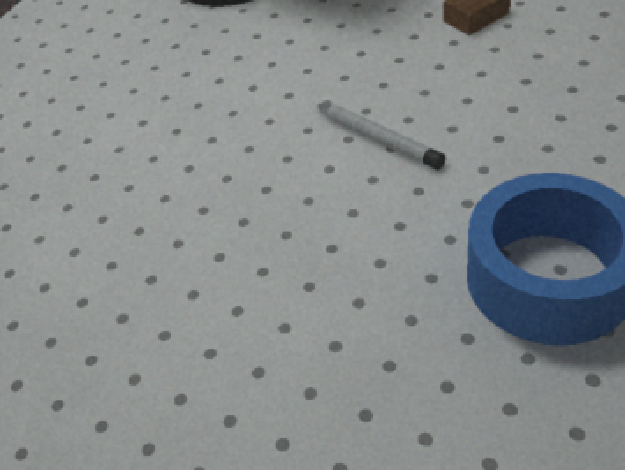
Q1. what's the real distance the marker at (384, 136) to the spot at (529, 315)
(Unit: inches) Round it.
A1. 8

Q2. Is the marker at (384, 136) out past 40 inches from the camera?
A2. no

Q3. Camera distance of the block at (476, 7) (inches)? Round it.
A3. 28

